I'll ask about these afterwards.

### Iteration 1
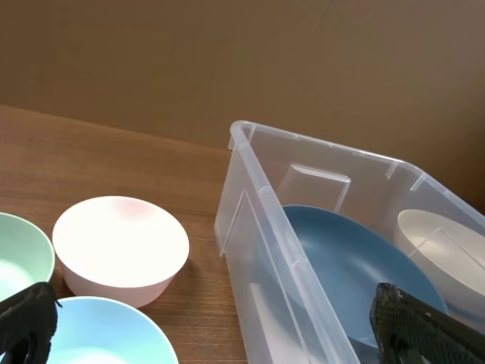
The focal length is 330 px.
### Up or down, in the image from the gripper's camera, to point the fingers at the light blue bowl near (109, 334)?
down

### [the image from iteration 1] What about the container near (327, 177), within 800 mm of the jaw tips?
yes


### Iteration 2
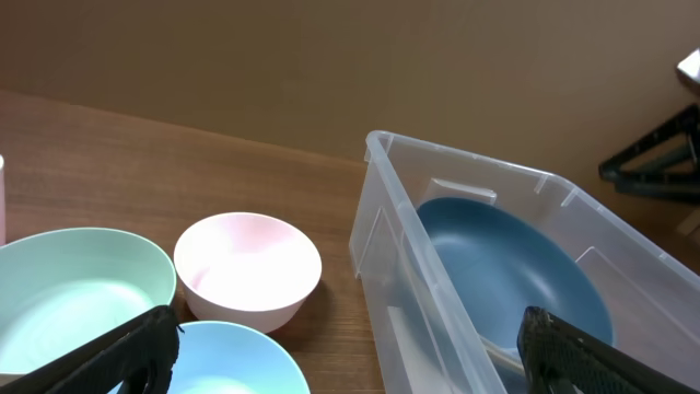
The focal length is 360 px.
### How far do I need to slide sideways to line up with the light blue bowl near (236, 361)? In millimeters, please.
left 77 mm

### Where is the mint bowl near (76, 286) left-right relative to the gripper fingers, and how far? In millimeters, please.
left 212 mm

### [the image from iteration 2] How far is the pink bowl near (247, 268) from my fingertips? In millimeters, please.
about 267 mm


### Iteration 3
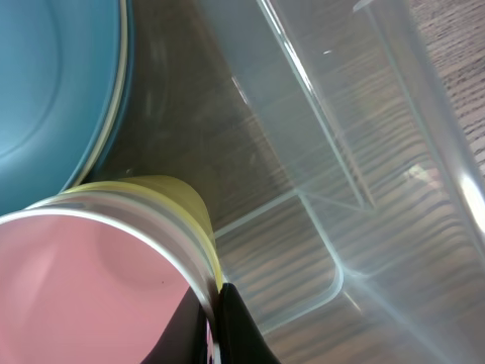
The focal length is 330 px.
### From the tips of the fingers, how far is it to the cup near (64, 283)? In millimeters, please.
about 71 mm


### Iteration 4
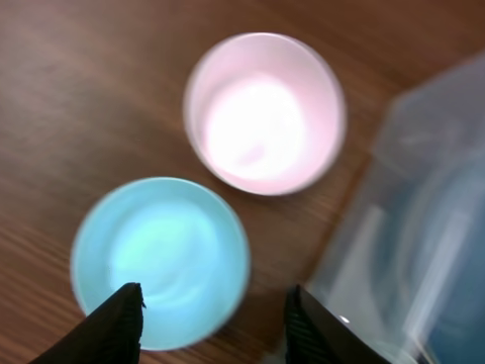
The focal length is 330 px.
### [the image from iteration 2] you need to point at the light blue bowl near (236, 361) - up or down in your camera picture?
down

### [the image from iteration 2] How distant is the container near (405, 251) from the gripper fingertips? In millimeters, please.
about 162 mm

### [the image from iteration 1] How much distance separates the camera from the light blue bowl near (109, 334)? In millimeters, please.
about 239 mm

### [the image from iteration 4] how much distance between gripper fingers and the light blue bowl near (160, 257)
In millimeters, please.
about 180 mm

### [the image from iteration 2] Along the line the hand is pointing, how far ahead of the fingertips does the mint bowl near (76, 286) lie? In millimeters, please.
about 143 mm

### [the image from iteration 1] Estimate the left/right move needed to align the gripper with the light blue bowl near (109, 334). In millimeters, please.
left 77 mm

